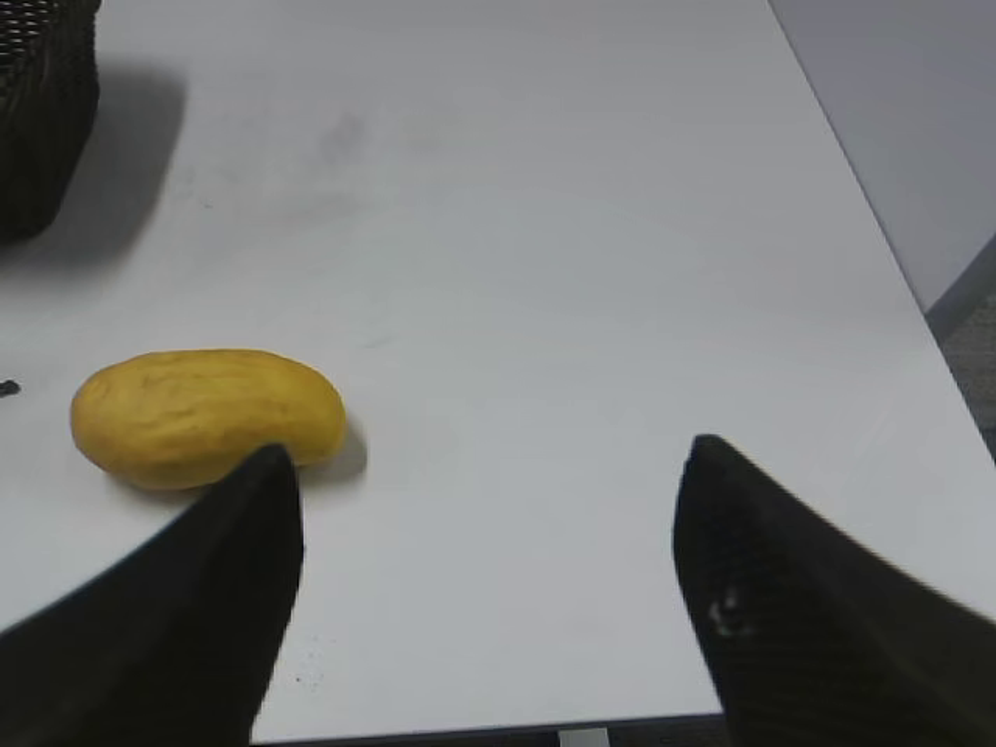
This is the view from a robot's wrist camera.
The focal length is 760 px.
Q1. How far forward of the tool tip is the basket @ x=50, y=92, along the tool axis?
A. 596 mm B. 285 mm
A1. B

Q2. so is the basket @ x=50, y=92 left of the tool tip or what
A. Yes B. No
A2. A

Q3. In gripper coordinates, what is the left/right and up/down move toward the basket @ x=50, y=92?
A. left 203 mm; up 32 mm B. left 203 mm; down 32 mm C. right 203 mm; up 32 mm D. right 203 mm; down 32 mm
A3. A

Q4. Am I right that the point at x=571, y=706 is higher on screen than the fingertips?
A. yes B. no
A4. B

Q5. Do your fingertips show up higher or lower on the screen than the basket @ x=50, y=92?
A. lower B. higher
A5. A

